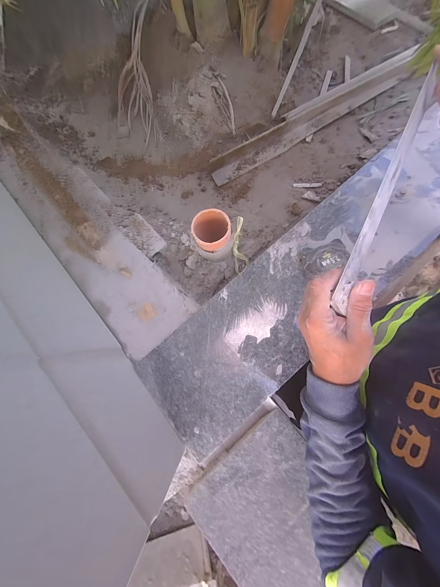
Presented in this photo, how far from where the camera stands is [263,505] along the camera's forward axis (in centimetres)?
35.5

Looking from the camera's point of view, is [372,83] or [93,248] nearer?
[93,248]

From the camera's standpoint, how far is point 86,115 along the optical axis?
732 millimetres

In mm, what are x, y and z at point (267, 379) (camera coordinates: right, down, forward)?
(87, 157, 390)

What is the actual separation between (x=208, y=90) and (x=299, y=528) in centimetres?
98.5

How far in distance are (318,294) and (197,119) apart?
25.95 inches

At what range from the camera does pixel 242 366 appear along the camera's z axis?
402 mm

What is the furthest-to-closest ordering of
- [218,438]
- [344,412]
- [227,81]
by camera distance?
[227,81] > [218,438] > [344,412]

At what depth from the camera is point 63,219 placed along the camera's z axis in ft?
1.747

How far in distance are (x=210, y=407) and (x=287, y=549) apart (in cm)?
24.2

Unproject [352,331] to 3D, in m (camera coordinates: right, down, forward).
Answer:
(0.134, 0.038, 0.216)

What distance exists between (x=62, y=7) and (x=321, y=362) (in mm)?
1133

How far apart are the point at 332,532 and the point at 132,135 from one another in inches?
38.54

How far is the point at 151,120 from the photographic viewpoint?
67.6cm

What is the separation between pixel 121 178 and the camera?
2.154 feet

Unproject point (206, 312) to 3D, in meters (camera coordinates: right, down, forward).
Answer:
(-0.028, 0.038, 0.436)

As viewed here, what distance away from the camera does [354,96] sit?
64.3 centimetres

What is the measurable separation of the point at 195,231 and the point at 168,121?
437 millimetres

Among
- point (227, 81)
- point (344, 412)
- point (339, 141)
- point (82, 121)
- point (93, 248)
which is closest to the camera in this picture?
point (344, 412)

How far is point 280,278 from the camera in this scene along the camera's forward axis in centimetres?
43.7

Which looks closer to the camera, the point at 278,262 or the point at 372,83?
the point at 278,262

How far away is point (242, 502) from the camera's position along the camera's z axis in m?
0.357
